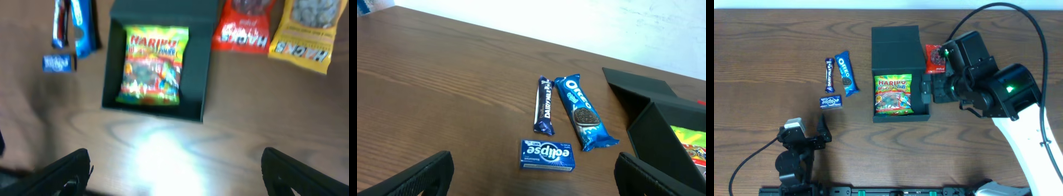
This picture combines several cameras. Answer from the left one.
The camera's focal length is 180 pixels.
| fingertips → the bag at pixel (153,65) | 30.6 cm |
